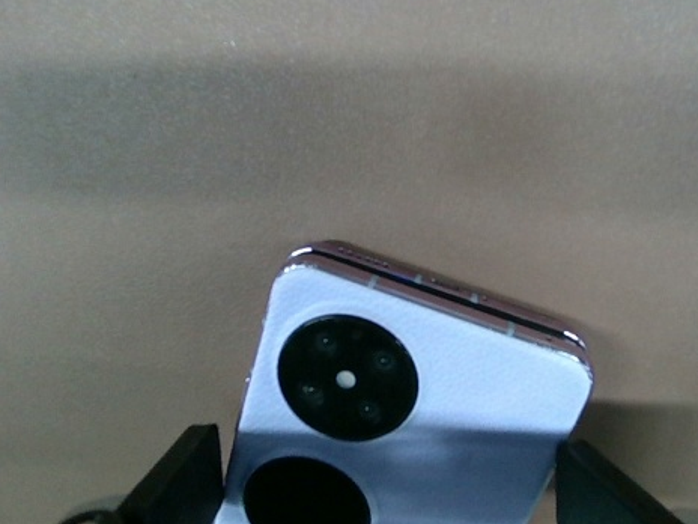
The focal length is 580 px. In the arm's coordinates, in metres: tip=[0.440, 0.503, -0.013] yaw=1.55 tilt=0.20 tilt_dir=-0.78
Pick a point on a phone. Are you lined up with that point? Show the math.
Phone: at (418, 383)
Where the gripper would land: (397, 431)
Gap right in the image ~ 0.010 m
Gap up in the image ~ 0.030 m
Image right, in the arm's axes = (cos(yaw), sin(yaw)) = (cos(1.55), sin(1.55)) = (0.021, 1.000)
Image up, in the arm's axes = (-sin(yaw), cos(yaw)) = (-1.000, 0.021)
Move = gap right * image right + gap up * image up = 0.010 * (0.021, 1.000) + 0.030 * (-1.000, 0.021) = (-0.030, 0.011) m
Goal = tip + move = (0.440, 0.503) + (-0.030, 0.011) = (0.410, 0.514) m
Distance to move = sqrt((-0.030)**2 + 0.011**2) = 0.032 m
Lined up (within 0.02 m)? 0.032 >= 0.02, so no
